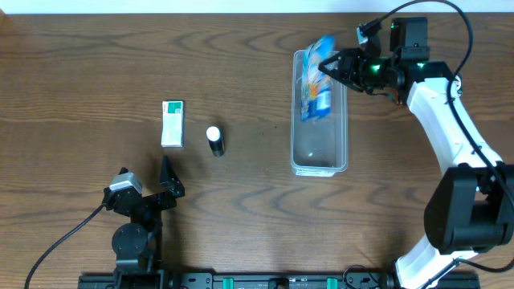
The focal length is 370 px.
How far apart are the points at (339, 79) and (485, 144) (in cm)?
31.3
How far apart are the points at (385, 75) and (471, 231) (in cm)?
32.6
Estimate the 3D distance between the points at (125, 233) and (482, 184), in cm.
53.1
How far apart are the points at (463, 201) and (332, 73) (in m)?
0.383
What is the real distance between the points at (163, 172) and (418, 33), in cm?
52.6
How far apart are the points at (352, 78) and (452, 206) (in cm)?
33.7
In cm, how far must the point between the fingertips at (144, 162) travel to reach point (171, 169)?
6.1
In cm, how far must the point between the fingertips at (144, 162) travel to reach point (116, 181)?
6.6
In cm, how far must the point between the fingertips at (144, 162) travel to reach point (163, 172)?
7.3
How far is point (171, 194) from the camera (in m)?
0.728
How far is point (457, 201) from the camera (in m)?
0.451
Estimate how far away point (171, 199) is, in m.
0.723
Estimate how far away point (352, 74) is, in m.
0.712
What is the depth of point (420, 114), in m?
0.574
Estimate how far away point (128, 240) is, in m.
0.589
